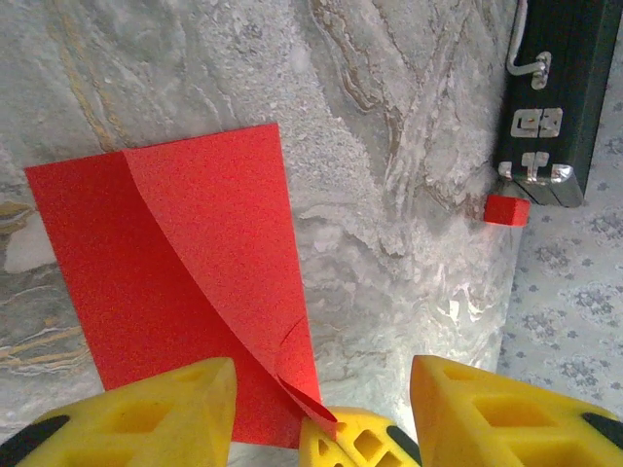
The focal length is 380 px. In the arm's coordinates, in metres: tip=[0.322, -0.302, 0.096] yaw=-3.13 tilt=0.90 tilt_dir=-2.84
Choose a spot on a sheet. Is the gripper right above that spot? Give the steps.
Sheet: pixel (165, 282)
Going straight down, the gripper lands at: (162, 299)
Error right in the picture ≈ 0.002 m
Error up in the picture ≈ 0.007 m
Picture right, in the arm's axes = (cos(yaw), sin(yaw)) = (cos(-3.13), sin(-3.13)) = (-1.000, -0.012)
Picture up, in the arm's axes = (-sin(yaw), cos(yaw)) = (0.012, -1.000)
Move = error right × picture right + error up × picture up = 0.002 × (-1.000, -0.012) + 0.007 × (0.012, -1.000) = (-0.002, -0.007) m
Goal = tip + move = (0.322, -0.302) + (-0.002, -0.007) = (0.320, -0.309) m
Length of the move = √((-0.002)² + (-0.007)²) = 0.007 m
Lined up (within 0.02 m)? 0.007 < 0.02, so yes
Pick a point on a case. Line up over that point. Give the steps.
Case: pixel (569, 88)
Going straight down, the gripper lands at: (162, 299)
Error right in the picture ≈ 0.368 m
Error up in the picture ≈ 0.110 m
Picture right, in the arm's axes = (cos(yaw), sin(yaw)) = (cos(-3.13), sin(-3.13)) = (-1.000, -0.012)
Picture up, in the arm's axes = (-sin(yaw), cos(yaw)) = (0.012, -1.000)
Move = error right × picture right + error up × picture up = 0.368 × (-1.000, -0.012) + 0.110 × (0.012, -1.000) = (-0.367, -0.114) m
Goal = tip + move = (0.322, -0.302) + (-0.367, -0.114) = (-0.045, -0.416) m
Length of the move = √((-0.367)² + (-0.114)²) = 0.384 m
Lined up to begin with (within 0.02 m)? 0.384 ≥ 0.02, so no
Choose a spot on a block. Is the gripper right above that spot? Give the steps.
Block: pixel (506, 209)
Going straight down, the gripper lands at: (162, 299)
Error right in the picture ≈ 0.364 m
Error up in the picture ≈ -0.007 m, ignoring height (the point only appears above the landing spot because of the viewpoint)
Picture right, in the arm's axes = (cos(yaw), sin(yaw)) = (cos(-3.13), sin(-3.13)) = (-1.000, -0.012)
Picture up, in the arm's axes = (-sin(yaw), cos(yaw)) = (0.012, -1.000)
Move = error right × picture right + error up × picture up = 0.364 × (-1.000, -0.012) + (-0.007) × (0.012, -1.000) = (-0.364, 0.003) m
Goal = tip + move = (0.322, -0.302) + (-0.364, 0.003) = (-0.042, -0.299) m
Length of the move = √((-0.364)² + 0.003²) = 0.364 m
Lined up (within 0.02 m)? 0.364 ≥ 0.02, so no
